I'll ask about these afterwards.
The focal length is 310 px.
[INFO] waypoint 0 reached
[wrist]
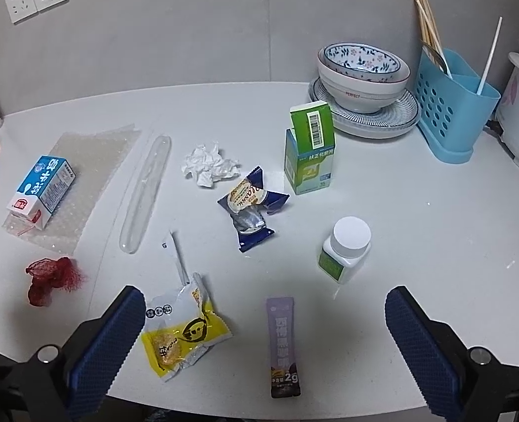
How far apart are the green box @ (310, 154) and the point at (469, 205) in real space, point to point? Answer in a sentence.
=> The estimated distance from the point at (469, 205) to the green box @ (310, 154) is 25.9 cm.
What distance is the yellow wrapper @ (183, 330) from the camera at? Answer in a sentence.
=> From where the picture was taken, the yellow wrapper @ (183, 330) is about 29.4 cm away.
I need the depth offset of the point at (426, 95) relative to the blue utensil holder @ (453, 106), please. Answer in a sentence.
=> The difference in camera distance, the point at (426, 95) minus the blue utensil holder @ (453, 106), is 6.9 cm.
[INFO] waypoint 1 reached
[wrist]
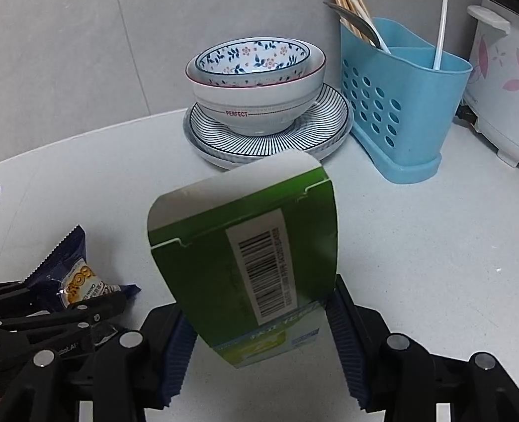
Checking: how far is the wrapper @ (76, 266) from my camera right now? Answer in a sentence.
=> The depth of the wrapper @ (76, 266) is 20.0 cm.
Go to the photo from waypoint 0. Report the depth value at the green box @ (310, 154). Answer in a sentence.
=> Along the camera's viewing axis, the green box @ (310, 154) is 34.1 cm out.
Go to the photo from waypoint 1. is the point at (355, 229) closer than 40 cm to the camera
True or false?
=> True
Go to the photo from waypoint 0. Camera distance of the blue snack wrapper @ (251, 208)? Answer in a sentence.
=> From the lens, the blue snack wrapper @ (251, 208) is about 34.0 cm away.
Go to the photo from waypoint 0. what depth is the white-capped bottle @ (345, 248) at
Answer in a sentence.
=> The estimated depth of the white-capped bottle @ (345, 248) from the camera is 27.4 cm.
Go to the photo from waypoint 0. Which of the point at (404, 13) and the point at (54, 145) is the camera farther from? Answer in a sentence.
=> Between the point at (404, 13) and the point at (54, 145), the greater distance from the camera belongs to the point at (54, 145).
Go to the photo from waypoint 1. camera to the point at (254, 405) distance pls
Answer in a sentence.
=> Looking through the camera, the point at (254, 405) is about 18.3 cm away.
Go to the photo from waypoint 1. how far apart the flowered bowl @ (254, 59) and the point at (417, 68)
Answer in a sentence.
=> The estimated distance from the point at (417, 68) to the flowered bowl @ (254, 59) is 22.4 cm.
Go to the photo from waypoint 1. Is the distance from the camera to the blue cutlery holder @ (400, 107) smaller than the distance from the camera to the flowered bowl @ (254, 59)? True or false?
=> True
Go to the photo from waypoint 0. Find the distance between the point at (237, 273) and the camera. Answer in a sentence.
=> The point at (237, 273) sits 33.5 cm from the camera.
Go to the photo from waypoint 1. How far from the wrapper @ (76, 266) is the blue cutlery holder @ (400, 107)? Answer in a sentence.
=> The blue cutlery holder @ (400, 107) and the wrapper @ (76, 266) are 30.8 cm apart.
